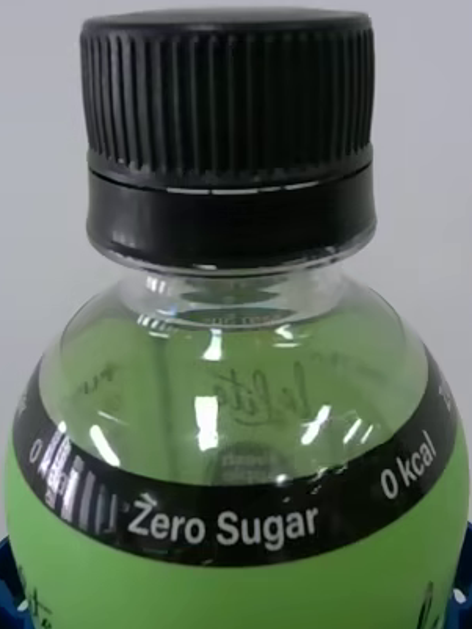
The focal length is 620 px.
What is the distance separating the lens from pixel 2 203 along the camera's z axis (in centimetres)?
22.8

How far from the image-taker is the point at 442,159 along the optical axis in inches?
8.31

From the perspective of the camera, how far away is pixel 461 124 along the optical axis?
0.21m

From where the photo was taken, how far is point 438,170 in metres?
0.21

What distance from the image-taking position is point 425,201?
215 mm

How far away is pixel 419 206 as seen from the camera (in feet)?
0.71
